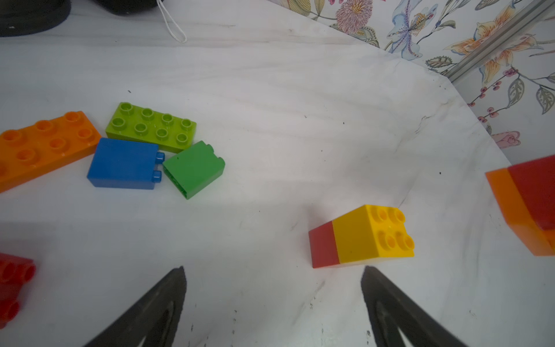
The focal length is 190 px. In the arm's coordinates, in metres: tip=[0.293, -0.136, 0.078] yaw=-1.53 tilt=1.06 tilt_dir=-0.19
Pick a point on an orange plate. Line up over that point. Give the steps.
Orange plate: at (72, 133)
Going straight down, the gripper lands at: (241, 285)
Gap right in the image ~ -0.137 m
Gap up in the image ~ 0.090 m
Image right, in the arm's axes = (cos(yaw), sin(yaw)) = (cos(-1.53), sin(-1.53)) = (0.041, -0.999)
Image up, in the arm's axes = (-sin(yaw), cos(yaw)) = (0.999, 0.041)
Move = gap right * image right + gap up * image up = -0.137 * (0.041, -0.999) + 0.090 * (0.999, 0.041) = (0.084, 0.141) m
New position = tip + move = (0.293, -0.136) + (0.084, 0.141) = (0.377, 0.005) m
Length of the move = sqrt(0.084**2 + 0.141**2) = 0.164 m
Lined up already (within 0.02 m)? 0.164 >= 0.02, so no
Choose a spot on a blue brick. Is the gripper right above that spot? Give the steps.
Blue brick: at (124, 163)
Going straight down, the gripper lands at: (241, 285)
Gap right in the image ~ -0.097 m
Gap up in the image ~ 0.071 m
Image right, in the arm's axes = (cos(yaw), sin(yaw)) = (cos(-1.53), sin(-1.53)) = (0.041, -0.999)
Image up, in the arm's axes = (-sin(yaw), cos(yaw)) = (0.999, 0.041)
Move = gap right * image right + gap up * image up = -0.097 * (0.041, -0.999) + 0.071 * (0.999, 0.041) = (0.067, 0.100) m
New position = tip + move = (0.293, -0.136) + (0.067, 0.100) = (0.360, -0.036) m
Length of the move = sqrt(0.067**2 + 0.100**2) = 0.120 m
Lined up (within 0.02 m)? 0.120 >= 0.02, so no
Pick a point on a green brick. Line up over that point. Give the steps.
Green brick: at (139, 124)
Going straight down, the gripper lands at: (241, 285)
Gap right in the image ~ -0.099 m
Gap up in the image ~ 0.108 m
Image right, in the arm's axes = (cos(yaw), sin(yaw)) = (cos(-1.53), sin(-1.53)) = (0.041, -0.999)
Image up, in the arm's axes = (-sin(yaw), cos(yaw)) = (0.999, 0.041)
Move = gap right * image right + gap up * image up = -0.099 * (0.041, -0.999) + 0.108 * (0.999, 0.041) = (0.104, 0.103) m
New position = tip + move = (0.293, -0.136) + (0.104, 0.103) = (0.397, -0.033) m
Length of the move = sqrt(0.104**2 + 0.103**2) = 0.146 m
Lined up already (within 0.02 m)? 0.146 >= 0.02, so no
